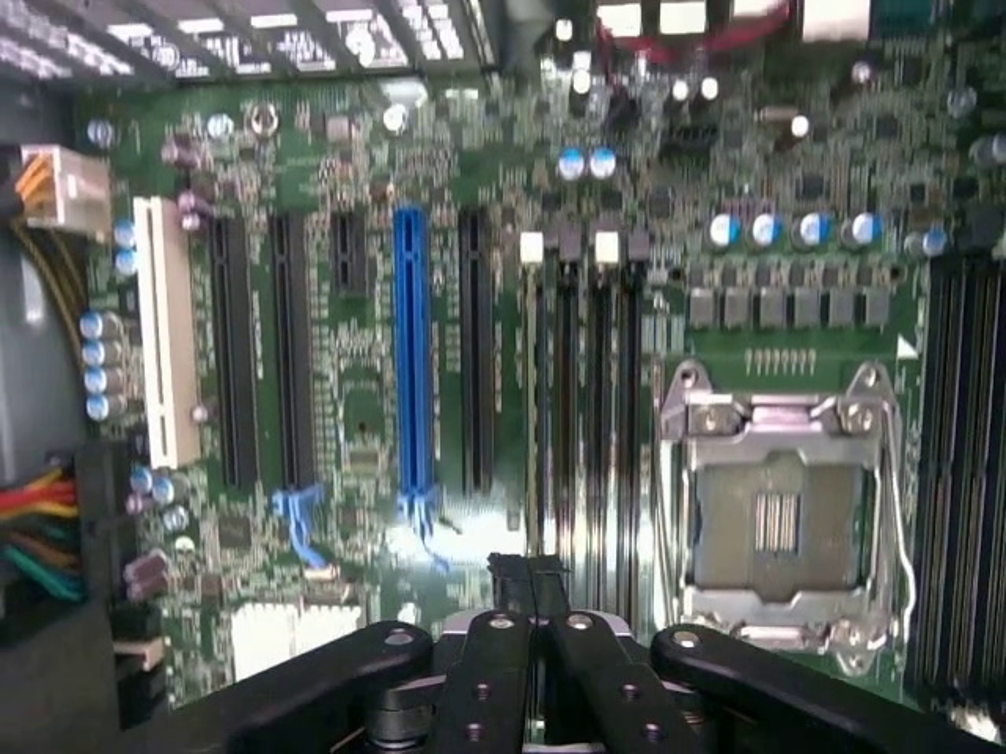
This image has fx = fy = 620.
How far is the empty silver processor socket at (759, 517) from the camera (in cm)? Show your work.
True size ≈ 7.6 cm
Endpoints: (661, 517), (903, 519)
Apparent size = √((903 − 661)² + (519 − 517)²) = 242 px
Distance = focal length × true size ÷ apparent size = 620 × 7.6 ÷ 242 = 19.5 cm
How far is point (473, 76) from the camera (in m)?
0.194
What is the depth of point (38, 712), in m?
0.172
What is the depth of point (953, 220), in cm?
18.6
